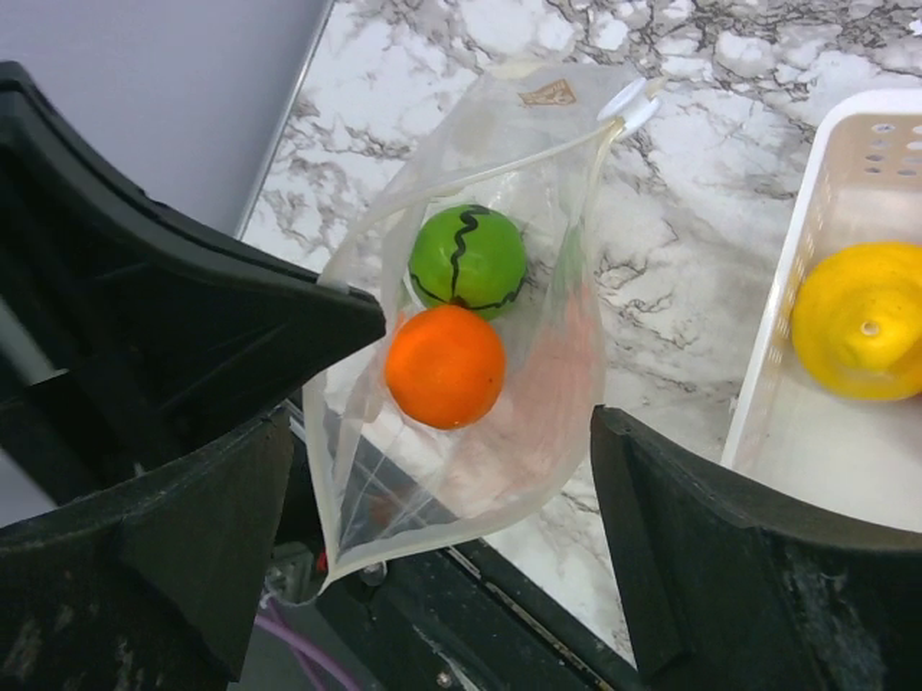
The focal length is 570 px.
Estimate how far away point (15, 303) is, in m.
0.107
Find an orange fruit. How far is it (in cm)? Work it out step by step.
Location: (447, 359)
Opposite edges: (424, 422), (469, 311)
Apparent size = sqrt((469 - 424)^2 + (422 - 311)^2) = 120 px
Physical size: about 7.0 cm
Depth = focal length * physical size / apparent size = 570 * 7.0 / 120 = 33.2 cm
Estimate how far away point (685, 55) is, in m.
0.362
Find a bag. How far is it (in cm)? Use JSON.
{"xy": [405, 488], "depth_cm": 45.7}
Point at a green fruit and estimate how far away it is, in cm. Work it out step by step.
Location: (468, 262)
Opposite edges: (414, 247), (525, 270)
Apparent size = sqrt((525 - 414)^2 + (270 - 247)^2) = 113 px
Physical size: about 7.3 cm
Depth = focal length * physical size / apparent size = 570 * 7.3 / 113 = 36.8 cm
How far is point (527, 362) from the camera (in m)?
0.406
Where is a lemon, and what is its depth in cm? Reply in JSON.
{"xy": [856, 315], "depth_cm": 23.3}
